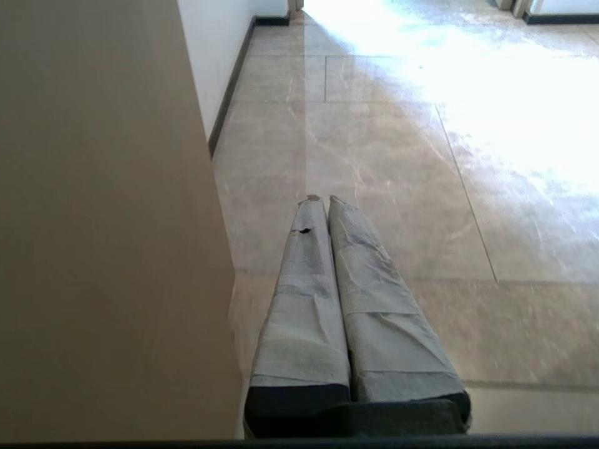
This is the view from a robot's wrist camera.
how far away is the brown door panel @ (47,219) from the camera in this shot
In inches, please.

8.6 in

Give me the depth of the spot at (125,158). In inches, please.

12.2 in

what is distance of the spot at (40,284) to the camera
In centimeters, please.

21.2 cm

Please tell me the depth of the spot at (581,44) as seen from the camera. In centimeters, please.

187.8 cm

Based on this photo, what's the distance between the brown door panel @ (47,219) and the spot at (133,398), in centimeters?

17.9 cm

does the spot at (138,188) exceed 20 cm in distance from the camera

yes

